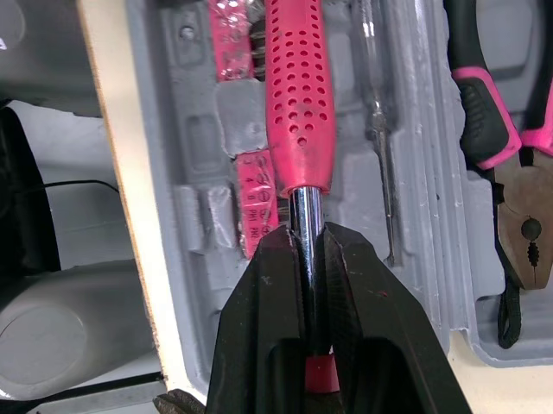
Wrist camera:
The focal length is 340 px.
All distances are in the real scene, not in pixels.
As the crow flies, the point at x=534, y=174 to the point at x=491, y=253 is 3.6 centimeters.
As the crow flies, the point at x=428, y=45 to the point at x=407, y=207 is 6.6 centimeters.
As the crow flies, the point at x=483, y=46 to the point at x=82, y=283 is 31.1 centimeters.
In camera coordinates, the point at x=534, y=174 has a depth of 13.7 centimeters.
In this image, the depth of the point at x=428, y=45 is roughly 13.6 centimeters.
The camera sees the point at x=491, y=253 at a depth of 14.1 centimeters.
